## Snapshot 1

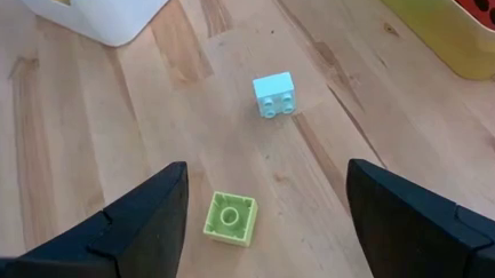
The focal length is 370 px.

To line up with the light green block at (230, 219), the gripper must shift left.
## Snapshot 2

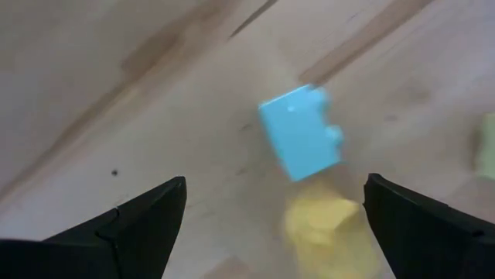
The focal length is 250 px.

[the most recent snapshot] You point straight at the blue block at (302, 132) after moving 9 millimeters right and 27 millimeters up.
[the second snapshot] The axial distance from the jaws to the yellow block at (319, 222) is 14 millimeters.
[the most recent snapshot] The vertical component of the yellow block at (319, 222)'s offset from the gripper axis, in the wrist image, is 30 millimeters down.
